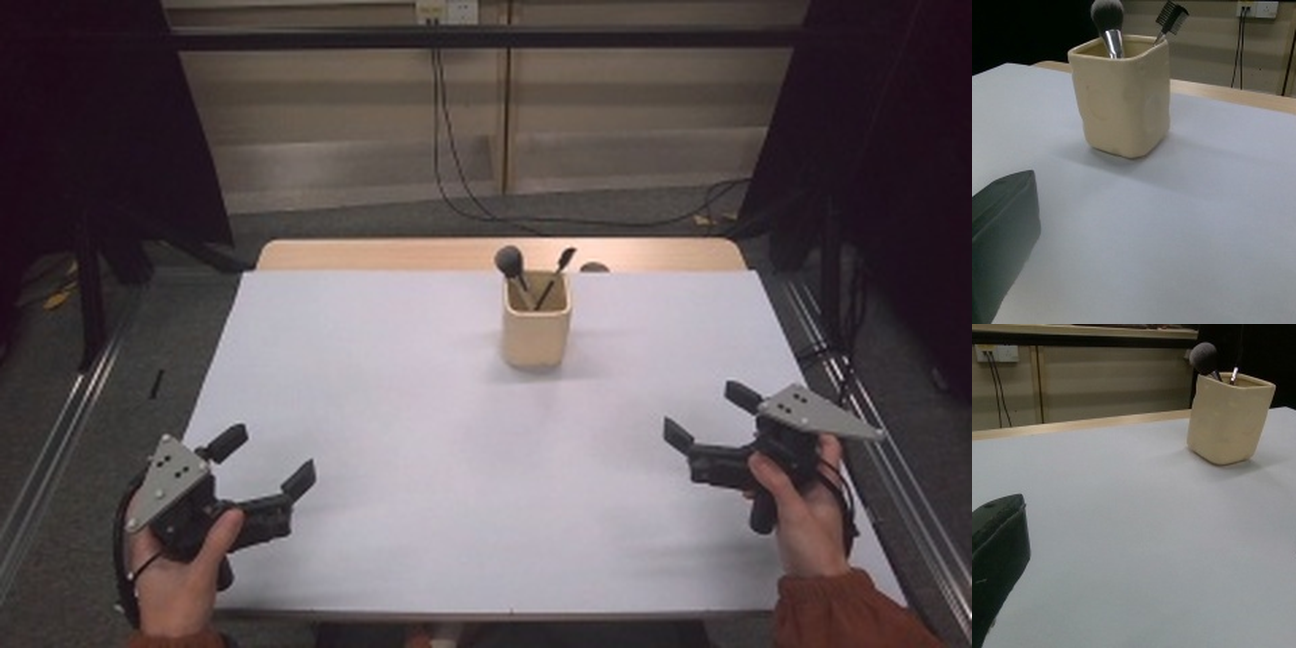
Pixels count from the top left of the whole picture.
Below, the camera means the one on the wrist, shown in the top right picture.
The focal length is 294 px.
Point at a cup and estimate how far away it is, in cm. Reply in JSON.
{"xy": [1122, 97], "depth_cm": 26.7}
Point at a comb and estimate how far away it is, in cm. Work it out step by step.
Location: (1170, 19)
Edge pixels: (1156, 16), (1177, 29)
Apparent size = sqrt((1177 - 1156)^2 + (29 - 16)^2) = 25 px
True size ≈ 2.3 cm
Depth = focal length * true size / apparent size = 294 * 2.3 / 25 = 27.0 cm
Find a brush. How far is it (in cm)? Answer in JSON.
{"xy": [1108, 20], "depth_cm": 30.4}
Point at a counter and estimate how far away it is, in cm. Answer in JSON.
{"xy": [1241, 202], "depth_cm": 25.5}
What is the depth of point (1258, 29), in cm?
132.9
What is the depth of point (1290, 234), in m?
0.22
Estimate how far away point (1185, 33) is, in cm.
149.1
